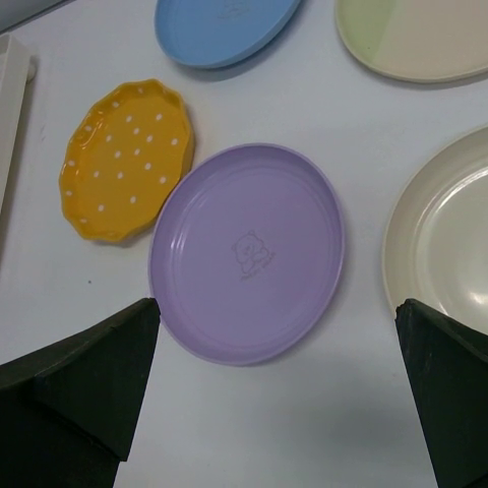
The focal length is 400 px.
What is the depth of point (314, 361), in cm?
32.4
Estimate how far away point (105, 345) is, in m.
0.103
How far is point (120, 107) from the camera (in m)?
0.487
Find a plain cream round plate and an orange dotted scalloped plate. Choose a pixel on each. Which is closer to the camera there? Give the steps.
Plain cream round plate: at (424, 41), depth ≈ 34.2 cm
Orange dotted scalloped plate: at (130, 147), depth ≈ 46.6 cm
Comparison: 34.2 < 46.6
Closer: plain cream round plate
